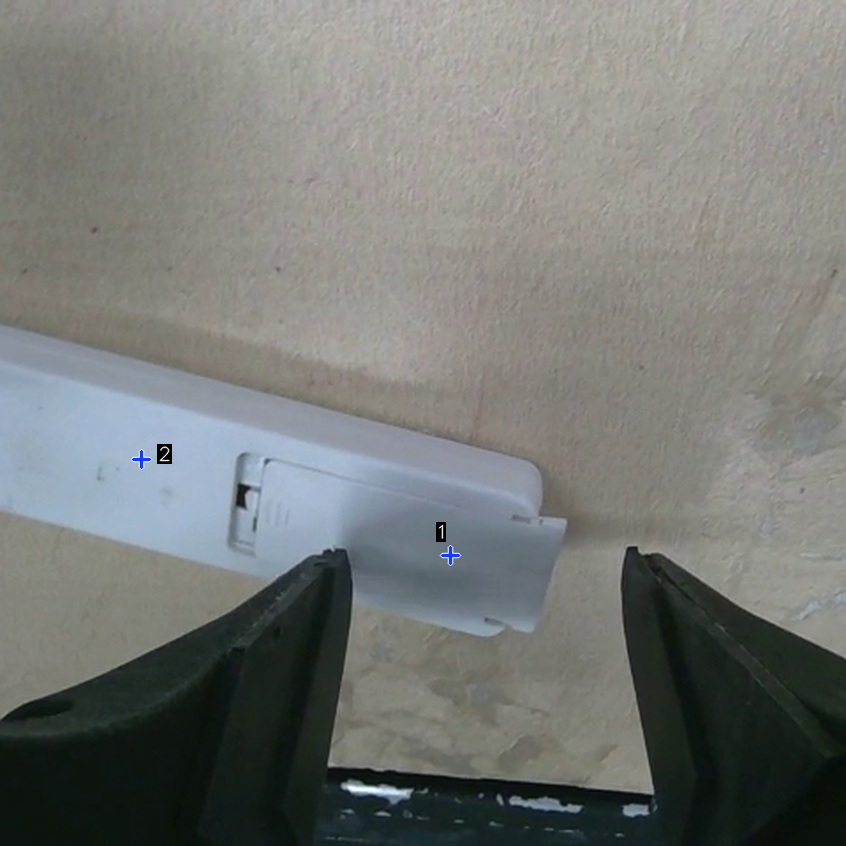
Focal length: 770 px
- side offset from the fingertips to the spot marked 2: 7 centimeters to the left
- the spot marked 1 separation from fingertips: 1 centimeter
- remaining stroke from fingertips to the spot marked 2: 2 centimeters
